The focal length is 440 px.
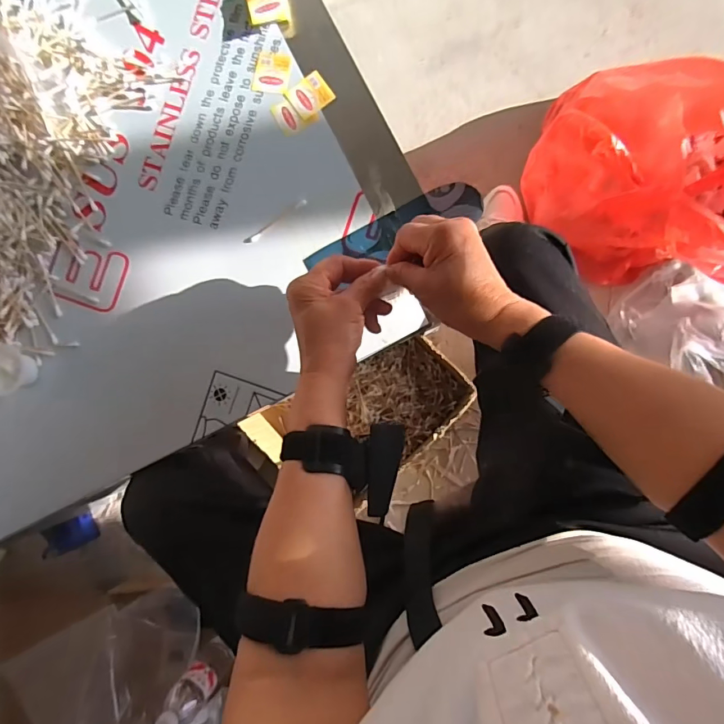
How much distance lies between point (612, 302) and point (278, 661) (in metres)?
0.88

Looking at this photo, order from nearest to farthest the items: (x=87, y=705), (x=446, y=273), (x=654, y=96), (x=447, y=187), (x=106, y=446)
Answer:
(x=446, y=273) < (x=447, y=187) < (x=106, y=446) < (x=654, y=96) < (x=87, y=705)

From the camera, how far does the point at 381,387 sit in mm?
826

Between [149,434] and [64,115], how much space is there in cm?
37.3

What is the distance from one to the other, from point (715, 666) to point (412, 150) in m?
0.95

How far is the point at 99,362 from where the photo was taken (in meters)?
0.49

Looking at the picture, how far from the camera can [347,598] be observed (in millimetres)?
286

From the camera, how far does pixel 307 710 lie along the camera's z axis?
0.23 meters

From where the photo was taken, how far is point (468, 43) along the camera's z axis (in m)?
0.92

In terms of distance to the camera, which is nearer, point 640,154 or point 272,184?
point 272,184

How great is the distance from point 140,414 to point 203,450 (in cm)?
8.3

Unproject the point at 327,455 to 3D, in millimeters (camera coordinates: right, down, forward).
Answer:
(-25, 68, 321)

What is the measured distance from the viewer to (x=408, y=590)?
1.112ft

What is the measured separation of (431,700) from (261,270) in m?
0.41

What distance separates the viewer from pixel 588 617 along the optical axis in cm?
18.6

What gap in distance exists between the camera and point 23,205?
49.1 cm

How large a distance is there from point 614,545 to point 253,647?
25.0 centimetres

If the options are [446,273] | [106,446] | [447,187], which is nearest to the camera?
[446,273]

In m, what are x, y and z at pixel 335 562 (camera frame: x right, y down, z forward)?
(-0.017, 0.133, 0.290)

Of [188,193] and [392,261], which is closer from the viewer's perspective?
[392,261]

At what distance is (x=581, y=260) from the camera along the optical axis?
927 mm

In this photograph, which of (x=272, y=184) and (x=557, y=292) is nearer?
(x=557, y=292)

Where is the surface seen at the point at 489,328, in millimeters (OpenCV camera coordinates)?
(93, -24, 321)
